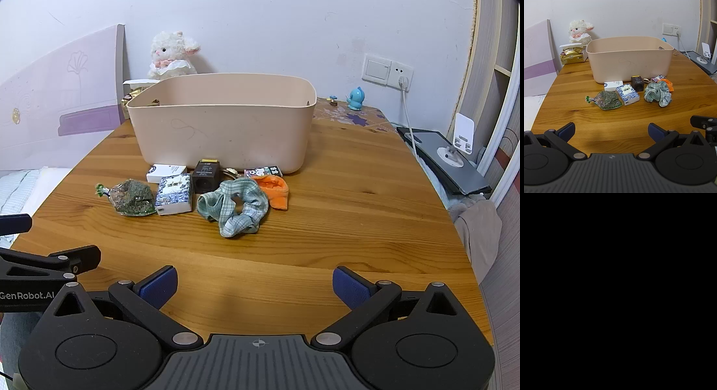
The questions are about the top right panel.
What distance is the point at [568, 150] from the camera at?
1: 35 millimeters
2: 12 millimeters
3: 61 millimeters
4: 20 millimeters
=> 3
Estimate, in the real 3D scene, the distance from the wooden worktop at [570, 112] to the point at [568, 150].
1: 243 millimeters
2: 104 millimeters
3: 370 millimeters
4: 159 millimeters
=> 1
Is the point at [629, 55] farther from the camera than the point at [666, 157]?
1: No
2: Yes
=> 2
